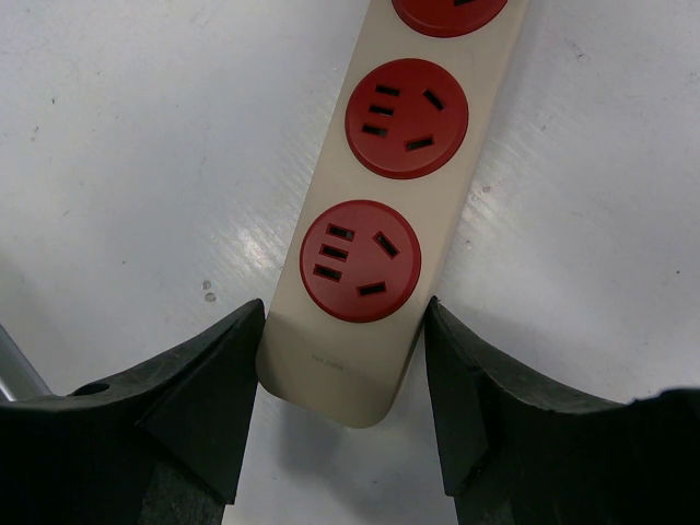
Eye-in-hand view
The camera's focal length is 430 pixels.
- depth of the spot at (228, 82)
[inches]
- About 6.8 inches.
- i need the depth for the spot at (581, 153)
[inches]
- About 5.6 inches.
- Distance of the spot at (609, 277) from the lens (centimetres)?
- About 13.9 centimetres.
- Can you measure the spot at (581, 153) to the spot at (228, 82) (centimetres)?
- About 13.7 centimetres.
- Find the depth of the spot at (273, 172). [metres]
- About 0.167 metres.
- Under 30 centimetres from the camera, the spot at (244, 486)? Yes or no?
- Yes.
